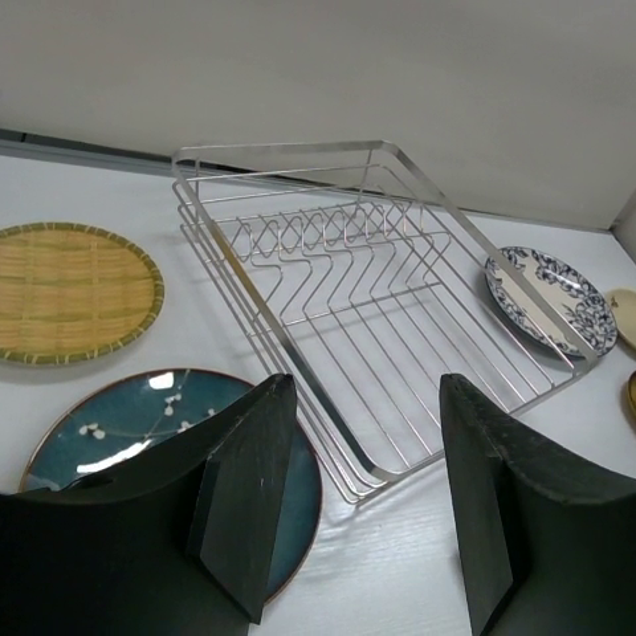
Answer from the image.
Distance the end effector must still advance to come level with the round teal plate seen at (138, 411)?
0.135 m
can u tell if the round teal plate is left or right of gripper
left
